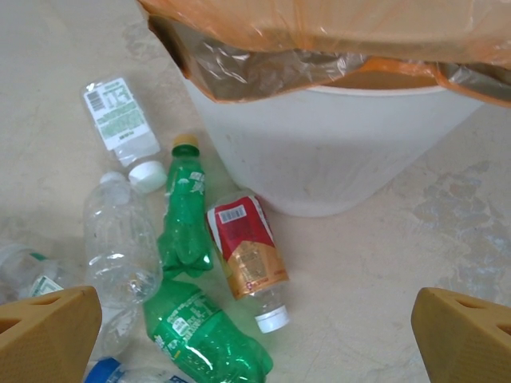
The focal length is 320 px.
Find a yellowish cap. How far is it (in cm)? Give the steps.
Pixel: (184, 139)
Edges: (173, 140), (197, 141)
Span in the image = sqrt((197 - 173)**2 + (141 - 140)**2) = 24 px
Real span ~ 2.7 cm
Depth = focal length * real span / span in the image = 320 * 2.7 / 24 = 36.0 cm
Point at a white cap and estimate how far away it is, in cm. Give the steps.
Pixel: (272, 321)
Edges: (259, 326), (287, 314)
Span in the image = sqrt((287 - 259)**2 + (326 - 314)**2) = 30 px
Real span ~ 2.8 cm
Depth = focal length * real span / span in the image = 320 * 2.8 / 30 = 29.9 cm
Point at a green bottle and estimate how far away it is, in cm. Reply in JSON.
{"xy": [185, 322], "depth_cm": 27.0}
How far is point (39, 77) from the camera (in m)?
0.451
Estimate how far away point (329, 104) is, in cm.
13.7
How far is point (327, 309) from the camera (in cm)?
32.4
